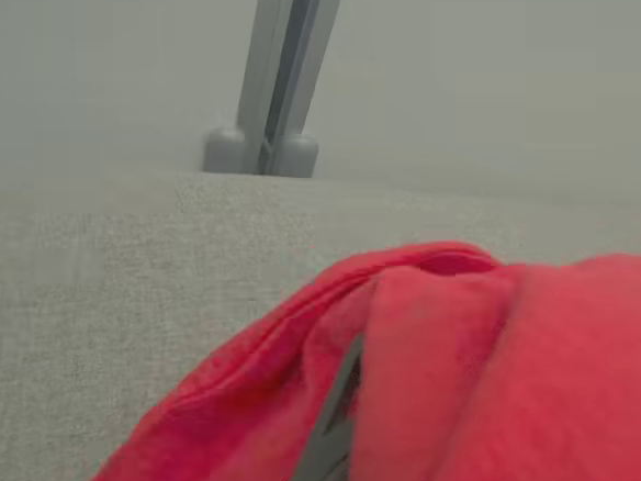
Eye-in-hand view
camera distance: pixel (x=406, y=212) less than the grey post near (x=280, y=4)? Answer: yes
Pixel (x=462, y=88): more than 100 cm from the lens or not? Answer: no
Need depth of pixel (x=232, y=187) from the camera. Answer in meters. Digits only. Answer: 0.275
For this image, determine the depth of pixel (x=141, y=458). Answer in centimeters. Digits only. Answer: 11.7
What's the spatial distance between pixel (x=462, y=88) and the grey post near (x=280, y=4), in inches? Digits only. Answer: 10.0
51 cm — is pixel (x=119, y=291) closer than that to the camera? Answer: yes
